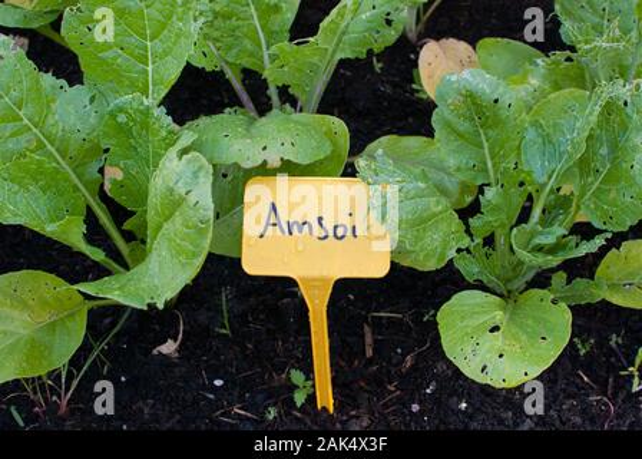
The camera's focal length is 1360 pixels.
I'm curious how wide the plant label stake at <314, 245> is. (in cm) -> 5.6 cm
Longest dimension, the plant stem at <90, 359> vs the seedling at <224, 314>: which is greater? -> the plant stem
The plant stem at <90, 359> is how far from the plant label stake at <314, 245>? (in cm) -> 11.7 cm
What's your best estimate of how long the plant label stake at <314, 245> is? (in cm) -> 9.0 cm
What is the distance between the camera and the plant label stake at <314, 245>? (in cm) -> 52.1 cm
